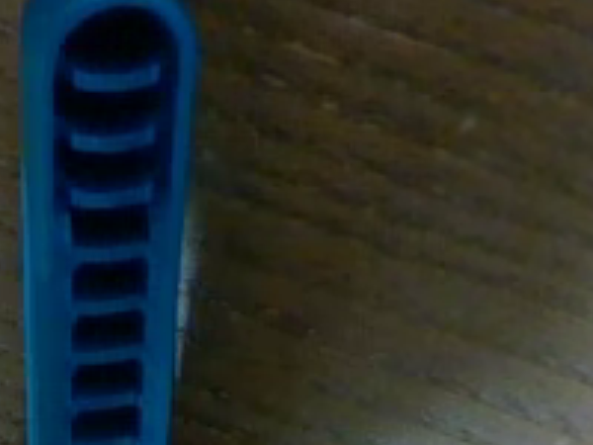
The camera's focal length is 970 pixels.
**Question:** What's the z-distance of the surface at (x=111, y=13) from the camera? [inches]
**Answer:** 2.5 in from the camera.

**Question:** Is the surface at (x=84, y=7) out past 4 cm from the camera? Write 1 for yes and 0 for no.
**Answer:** 1

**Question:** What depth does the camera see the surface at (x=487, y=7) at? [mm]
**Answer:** 70 mm, roughly.

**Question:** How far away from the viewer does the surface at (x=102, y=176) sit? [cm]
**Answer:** That's 6.7 cm.

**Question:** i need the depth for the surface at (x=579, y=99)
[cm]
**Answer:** 7.4 cm from the camera.

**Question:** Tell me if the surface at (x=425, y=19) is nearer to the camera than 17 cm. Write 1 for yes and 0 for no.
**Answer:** 1

